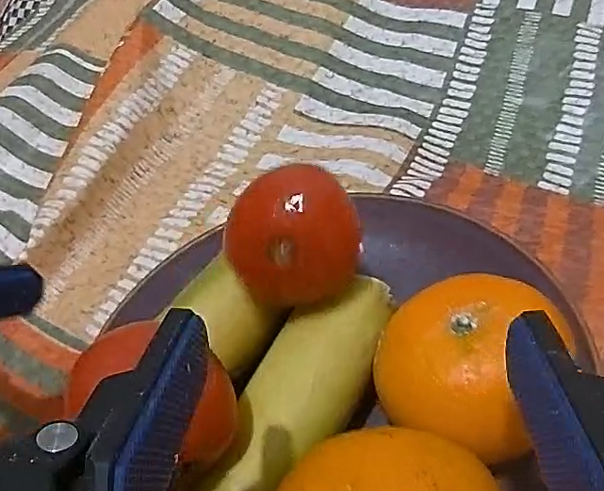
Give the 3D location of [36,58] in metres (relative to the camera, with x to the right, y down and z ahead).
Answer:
(-0.204, -0.135, 0.393)

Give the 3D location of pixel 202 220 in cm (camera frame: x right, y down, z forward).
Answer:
(-4.9, -1.2, 28.2)

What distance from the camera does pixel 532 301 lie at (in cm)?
16.8

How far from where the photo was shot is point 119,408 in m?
0.089

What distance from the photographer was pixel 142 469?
83 millimetres

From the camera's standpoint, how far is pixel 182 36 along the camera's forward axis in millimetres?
349

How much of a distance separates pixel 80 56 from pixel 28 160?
0.306 feet

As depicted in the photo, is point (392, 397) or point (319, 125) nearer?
point (392, 397)

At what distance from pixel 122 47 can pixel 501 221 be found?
244mm

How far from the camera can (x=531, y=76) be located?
12.56 inches

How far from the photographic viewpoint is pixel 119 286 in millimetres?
263

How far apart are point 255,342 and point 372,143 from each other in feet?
0.471

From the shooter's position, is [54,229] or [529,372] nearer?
[529,372]

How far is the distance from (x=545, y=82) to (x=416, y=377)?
0.748 feet

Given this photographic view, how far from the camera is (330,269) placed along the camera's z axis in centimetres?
19.2

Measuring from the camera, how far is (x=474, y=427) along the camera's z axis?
15.8 centimetres

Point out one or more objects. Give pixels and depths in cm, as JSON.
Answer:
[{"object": "dark round plate", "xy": [447, 236], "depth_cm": 23.2}]

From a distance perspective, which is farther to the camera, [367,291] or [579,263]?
[579,263]
